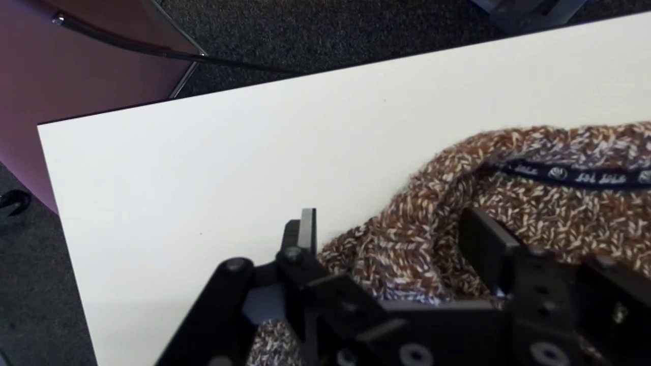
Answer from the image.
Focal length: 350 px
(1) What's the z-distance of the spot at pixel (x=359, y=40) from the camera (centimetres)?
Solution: 87.9 cm from the camera.
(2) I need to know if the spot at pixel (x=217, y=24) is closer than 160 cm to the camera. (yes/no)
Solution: yes
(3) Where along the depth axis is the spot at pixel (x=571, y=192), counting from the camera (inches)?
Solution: Somewhere near 6.4 in.
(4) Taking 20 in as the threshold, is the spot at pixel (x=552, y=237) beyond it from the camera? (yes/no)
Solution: no
